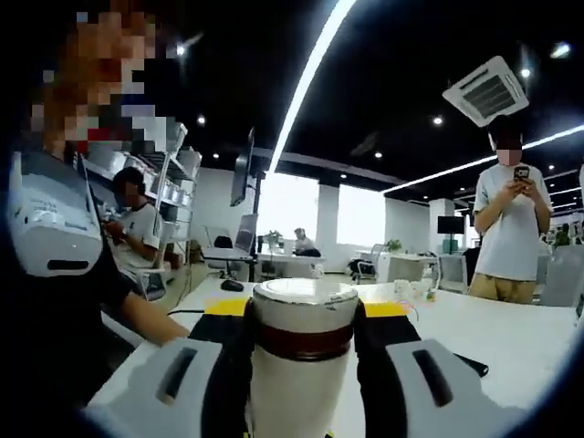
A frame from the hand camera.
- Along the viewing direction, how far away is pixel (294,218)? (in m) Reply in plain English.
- The depth is 4.47 m.
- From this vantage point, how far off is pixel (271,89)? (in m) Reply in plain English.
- Estimated at 2.29 m.
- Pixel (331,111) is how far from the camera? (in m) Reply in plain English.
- It's roughly 2.71 m from the lens.
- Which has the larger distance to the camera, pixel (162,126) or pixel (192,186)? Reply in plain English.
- The farther one is pixel (192,186).
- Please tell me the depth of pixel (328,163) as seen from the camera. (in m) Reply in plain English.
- Its depth is about 4.29 m.
